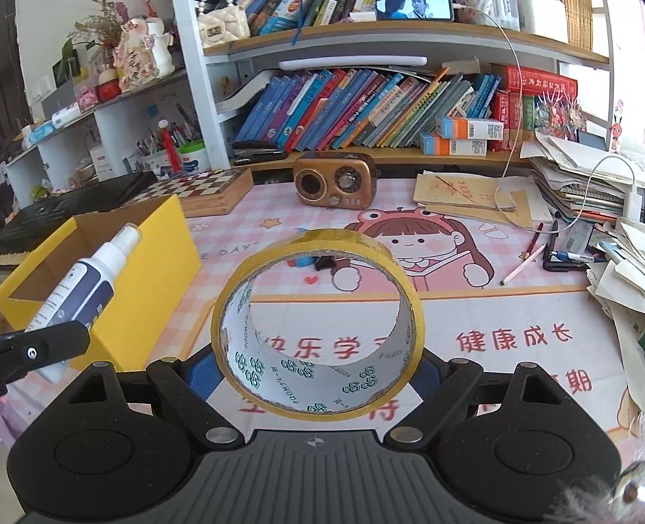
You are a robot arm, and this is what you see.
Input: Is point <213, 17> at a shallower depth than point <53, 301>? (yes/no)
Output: no
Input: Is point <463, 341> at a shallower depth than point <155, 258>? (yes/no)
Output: yes
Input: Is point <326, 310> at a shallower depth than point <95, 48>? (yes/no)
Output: yes
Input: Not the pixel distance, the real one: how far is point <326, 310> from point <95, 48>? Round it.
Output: Straight line: 122 centimeters.
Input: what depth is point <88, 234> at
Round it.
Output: Maybe 41 centimeters.
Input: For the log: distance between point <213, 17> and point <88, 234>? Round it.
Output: Around 49 centimeters, point to point.
